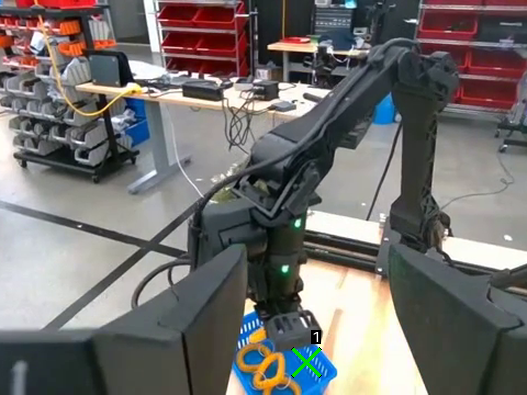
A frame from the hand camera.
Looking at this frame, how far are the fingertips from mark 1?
0.446 m
